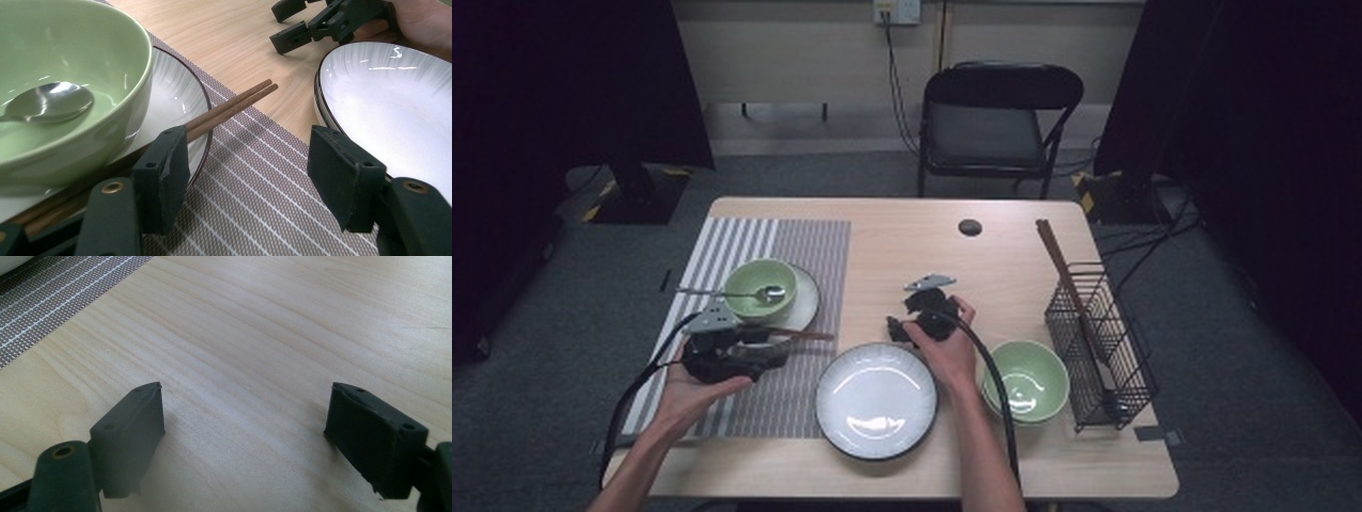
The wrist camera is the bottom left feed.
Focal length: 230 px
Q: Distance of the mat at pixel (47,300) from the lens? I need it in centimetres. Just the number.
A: 14.4
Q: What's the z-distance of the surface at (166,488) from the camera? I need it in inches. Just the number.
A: 3.6
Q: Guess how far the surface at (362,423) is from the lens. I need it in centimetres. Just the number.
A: 7.2
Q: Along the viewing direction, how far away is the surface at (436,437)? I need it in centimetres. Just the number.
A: 10.2
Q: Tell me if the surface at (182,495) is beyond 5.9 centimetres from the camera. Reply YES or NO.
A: YES
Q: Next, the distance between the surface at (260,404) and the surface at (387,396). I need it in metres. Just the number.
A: 0.062
